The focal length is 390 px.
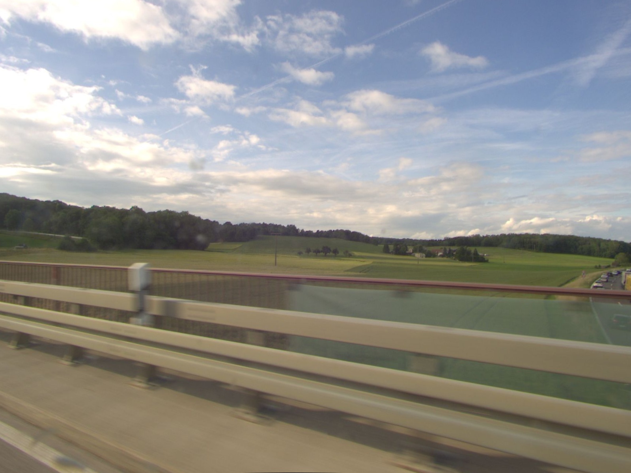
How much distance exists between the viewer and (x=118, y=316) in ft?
17.8

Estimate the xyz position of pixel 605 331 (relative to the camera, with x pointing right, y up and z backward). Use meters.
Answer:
(29.66, -9.31, -41.64)

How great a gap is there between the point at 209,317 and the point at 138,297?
124 feet

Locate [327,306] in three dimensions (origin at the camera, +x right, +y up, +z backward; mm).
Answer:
(1432, -8580, -49755)

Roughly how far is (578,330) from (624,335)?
7.07 metres

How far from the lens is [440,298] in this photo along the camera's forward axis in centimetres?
6360

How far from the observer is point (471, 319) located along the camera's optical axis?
143ft

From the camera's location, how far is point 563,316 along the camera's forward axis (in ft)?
160

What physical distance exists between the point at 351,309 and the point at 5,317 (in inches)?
1754

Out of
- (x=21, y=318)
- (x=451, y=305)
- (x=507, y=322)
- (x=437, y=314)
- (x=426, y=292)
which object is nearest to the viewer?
(x=21, y=318)

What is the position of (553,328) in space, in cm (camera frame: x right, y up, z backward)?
(2432, -903, -4123)

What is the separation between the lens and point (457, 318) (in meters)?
44.4

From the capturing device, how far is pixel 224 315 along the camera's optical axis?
4095 cm

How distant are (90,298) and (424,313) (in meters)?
45.5

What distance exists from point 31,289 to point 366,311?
144ft

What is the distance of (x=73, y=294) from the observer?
4.27 meters

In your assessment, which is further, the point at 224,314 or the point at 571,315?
the point at 571,315

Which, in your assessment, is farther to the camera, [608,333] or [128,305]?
[608,333]

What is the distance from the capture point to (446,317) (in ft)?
145

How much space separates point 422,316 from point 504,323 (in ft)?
26.9

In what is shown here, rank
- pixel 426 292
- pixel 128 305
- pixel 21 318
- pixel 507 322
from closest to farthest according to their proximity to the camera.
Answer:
pixel 128 305, pixel 21 318, pixel 507 322, pixel 426 292

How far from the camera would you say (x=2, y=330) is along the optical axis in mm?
5553

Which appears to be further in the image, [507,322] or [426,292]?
[426,292]
